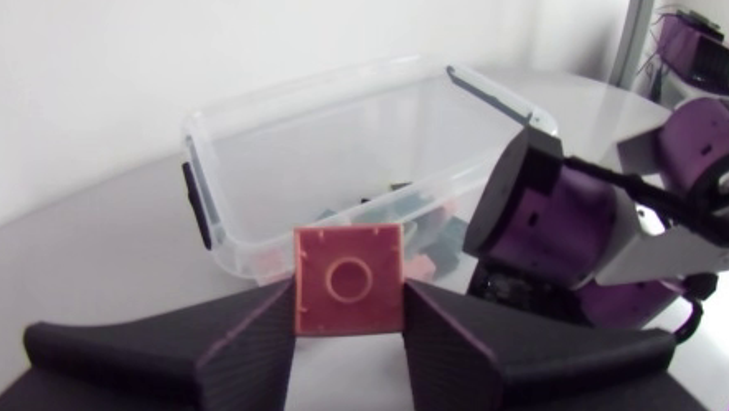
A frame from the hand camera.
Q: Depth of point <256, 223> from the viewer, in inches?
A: Approximately 15in.
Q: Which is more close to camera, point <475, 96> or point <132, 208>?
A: Point <475, 96>.
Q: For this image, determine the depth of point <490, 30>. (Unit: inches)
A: Approximately 30in.
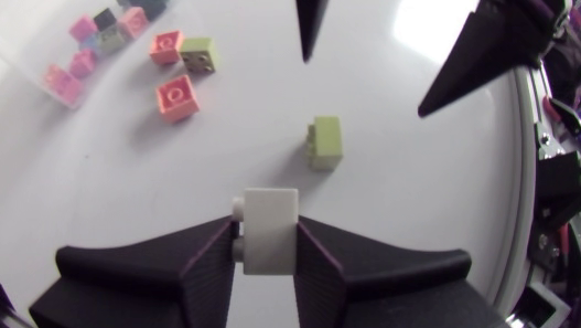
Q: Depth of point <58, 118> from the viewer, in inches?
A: Approximately 8in.
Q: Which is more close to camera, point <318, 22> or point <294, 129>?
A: Point <318, 22>.
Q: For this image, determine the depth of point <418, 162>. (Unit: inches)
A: Approximately 8in.
